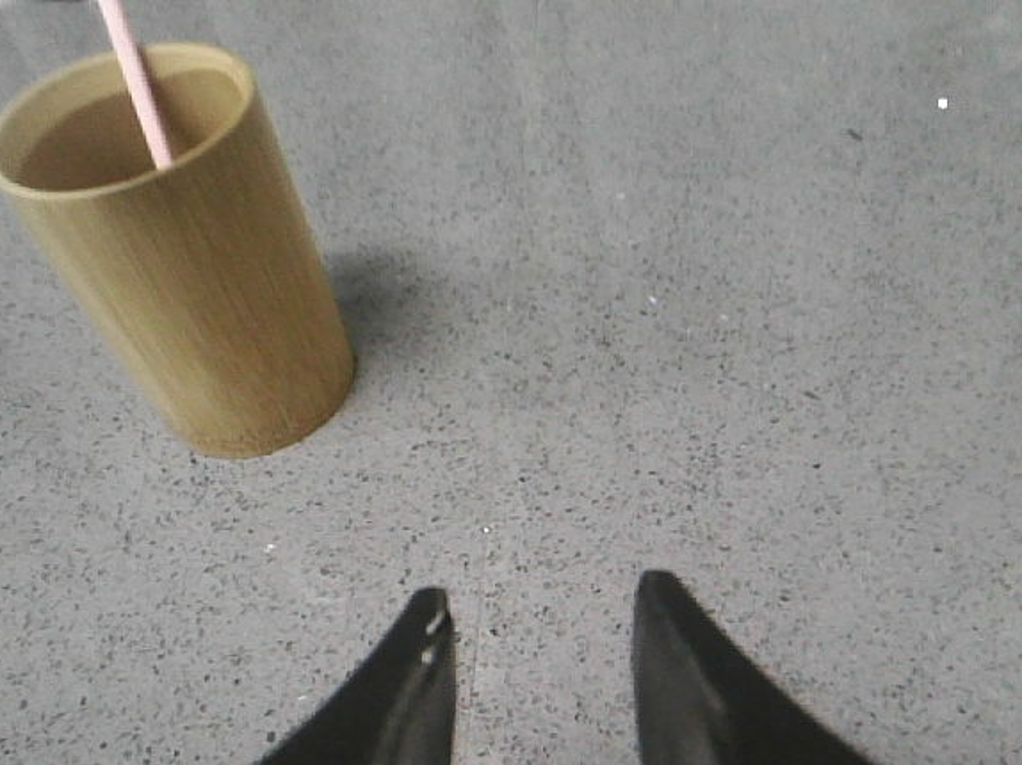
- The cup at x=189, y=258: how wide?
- 0.076 meters
